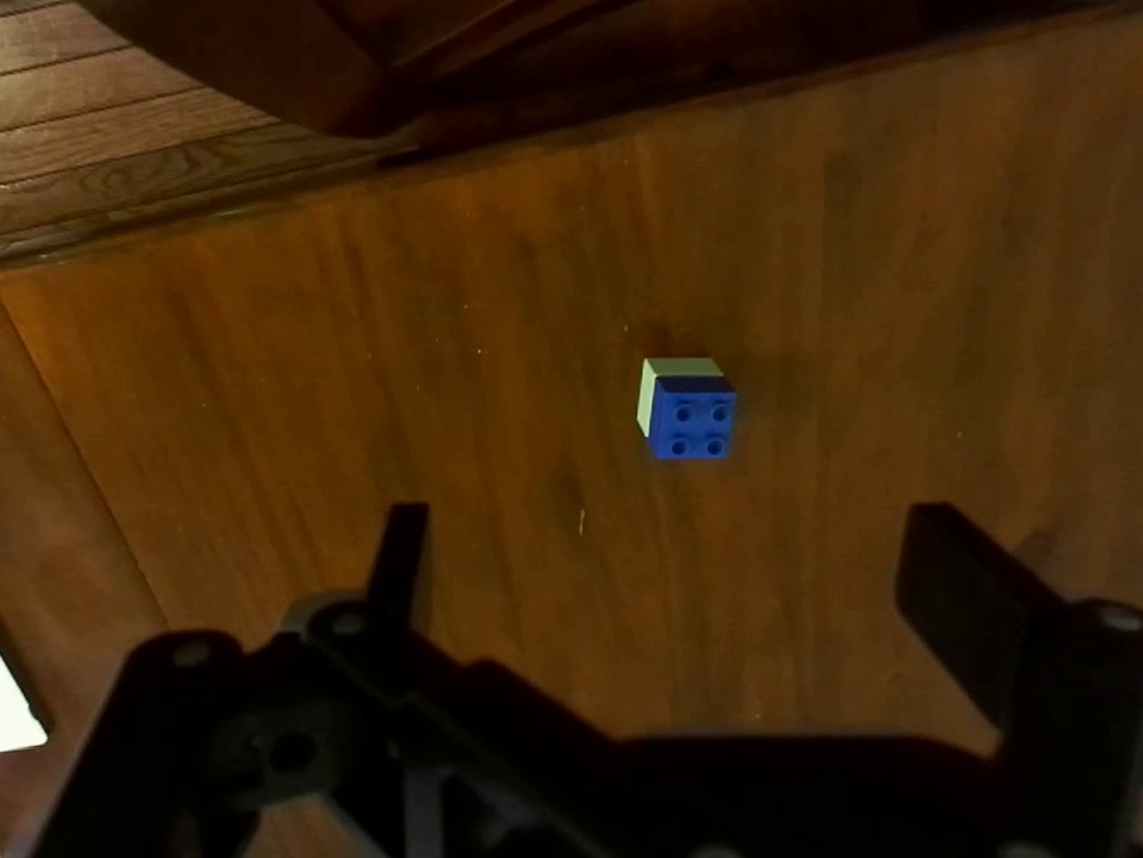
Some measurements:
Q: the blue block at <689, 426>, width
I need it in centimetres. Digits only.
A: 4.6
Q: the depth at the pale green block at <681, 370>? I need it in centimetres. Digits only.
A: 39.8
